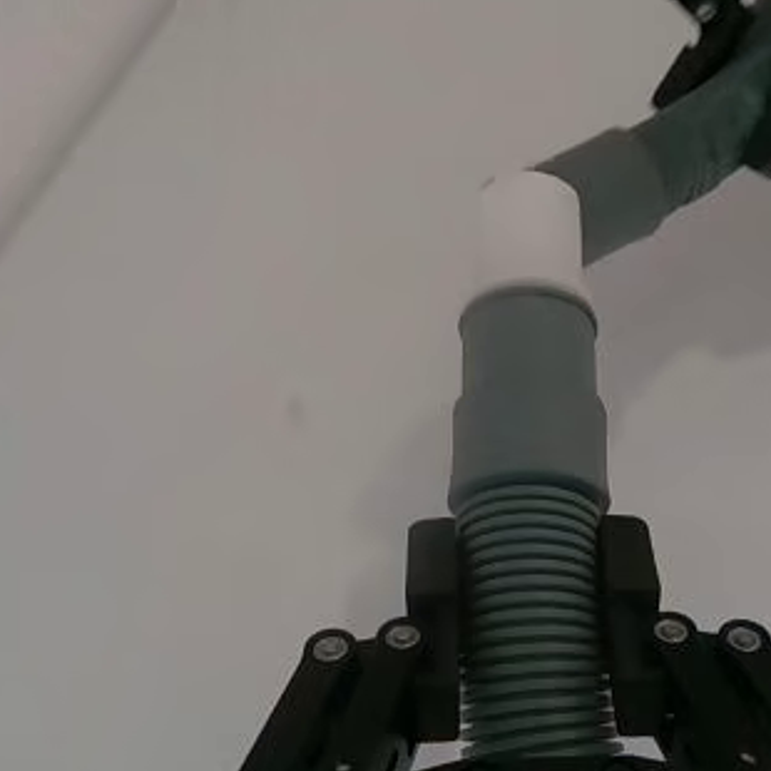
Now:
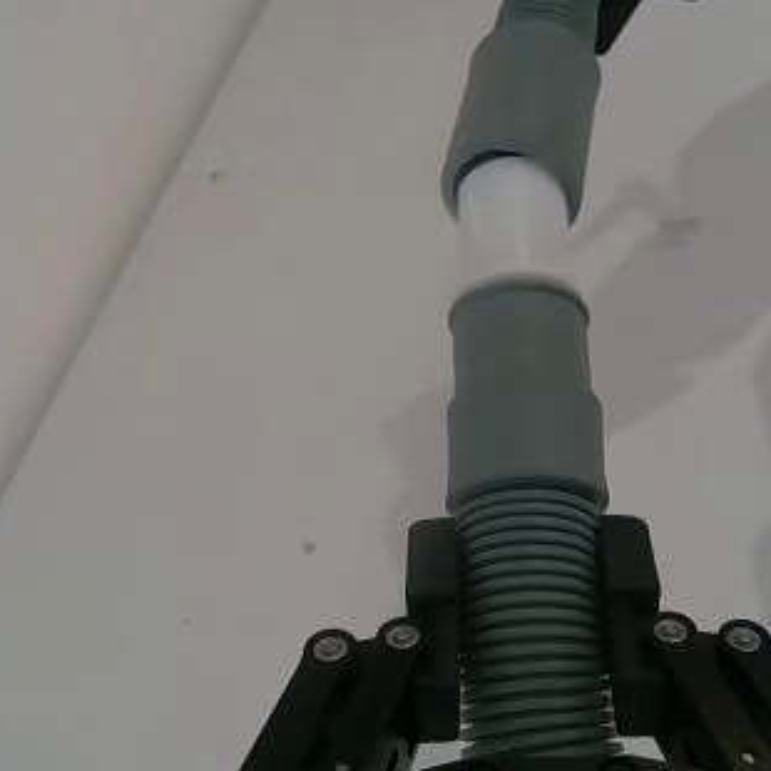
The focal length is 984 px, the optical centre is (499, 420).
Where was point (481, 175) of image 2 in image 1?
moved
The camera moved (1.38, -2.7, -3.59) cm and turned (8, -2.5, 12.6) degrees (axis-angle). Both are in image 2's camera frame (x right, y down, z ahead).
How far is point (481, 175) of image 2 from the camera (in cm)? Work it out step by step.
In image 1: it moved, so can't triangulate
Depth by eye ≈ 18.5 cm
